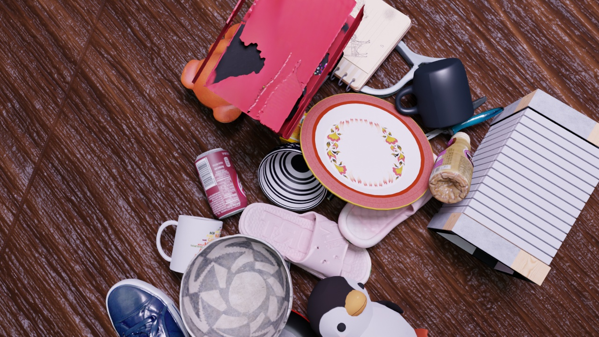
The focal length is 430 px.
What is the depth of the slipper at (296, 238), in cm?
71.3
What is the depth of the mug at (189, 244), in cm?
73.4
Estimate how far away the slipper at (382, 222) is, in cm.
72.4
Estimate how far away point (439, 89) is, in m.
0.682
